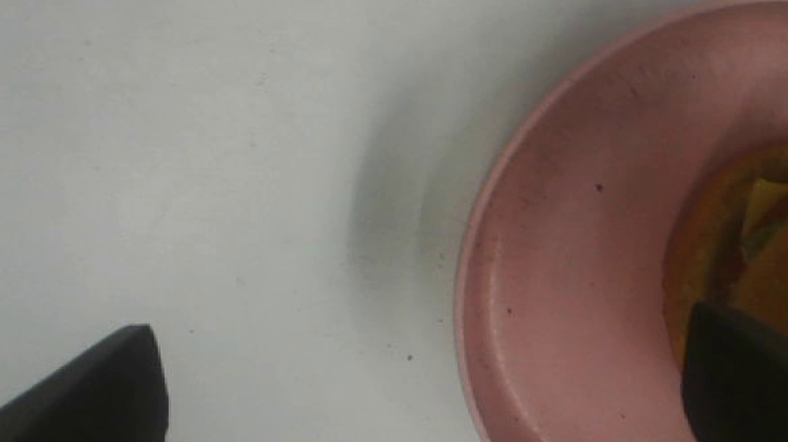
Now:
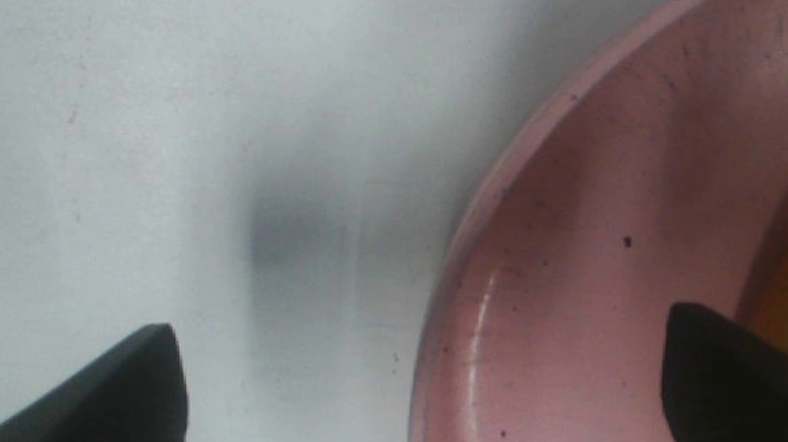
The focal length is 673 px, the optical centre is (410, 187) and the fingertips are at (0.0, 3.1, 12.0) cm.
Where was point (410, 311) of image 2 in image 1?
[454, 225]
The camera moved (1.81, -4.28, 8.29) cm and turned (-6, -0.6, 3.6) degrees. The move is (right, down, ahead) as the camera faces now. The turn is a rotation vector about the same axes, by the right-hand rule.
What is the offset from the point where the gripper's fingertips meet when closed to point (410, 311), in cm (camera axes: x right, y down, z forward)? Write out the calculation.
Match in image 1: (454, 225)
Lens distortion: small
Without the rotation = (454, 225) rotated by (6, 0.6, -3.6) degrees = (461, 151)
Disparity in y = 151 - 311 = -160 px
Pixels from centre = 151 - 187 = -36 px
Depth = (focal length × move down - pixels from centre × move ahead) / disparity = (673 × (-4.28) - (-36) × 8.29) / (-160) = (-2880.44 - (-298.44)) / (-160) = -2582 / (-160) = 16.1 cm
Right of the camera = (x - centre x) × depth / focal length = (410 - 410) × 16.1 / 673 = 0.0 cm
Down from the camera = (y - centre y) × depth / focal length = (311 - 187) × 16.1 / 673 = 3.0 cm
Offset = (right, down, depth) - fingertips = (0.0, 3.0, 16.1) - (0.0, 3.1, 12.0) = (0.0, -0.1, 4.1) cm
Between the fingers? no
